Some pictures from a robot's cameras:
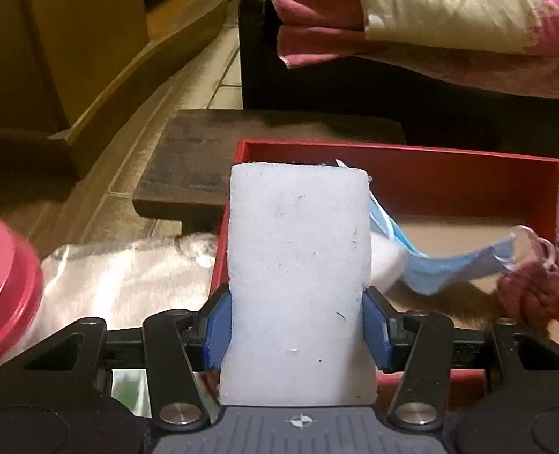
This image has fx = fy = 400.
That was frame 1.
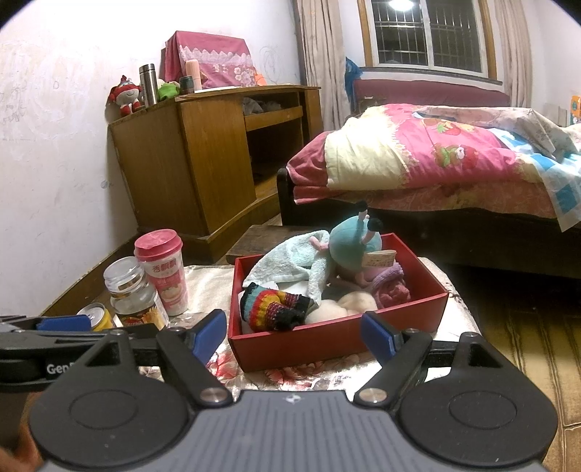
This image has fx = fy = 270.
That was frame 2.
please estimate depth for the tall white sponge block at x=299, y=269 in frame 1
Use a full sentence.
The scene depth at the tall white sponge block at x=299, y=269 in frame 1 is 14.3 cm.

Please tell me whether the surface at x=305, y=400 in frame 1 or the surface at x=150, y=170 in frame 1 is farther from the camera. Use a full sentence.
As for the surface at x=305, y=400 in frame 1 and the surface at x=150, y=170 in frame 1, the farther away is the surface at x=150, y=170 in frame 1.

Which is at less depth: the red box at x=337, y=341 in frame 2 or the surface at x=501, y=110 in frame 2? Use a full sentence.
Of the red box at x=337, y=341 in frame 2 and the surface at x=501, y=110 in frame 2, the one in front from the camera's view is the red box at x=337, y=341 in frame 2.

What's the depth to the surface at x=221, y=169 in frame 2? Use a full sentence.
The surface at x=221, y=169 in frame 2 has a depth from the camera of 95.0 cm.

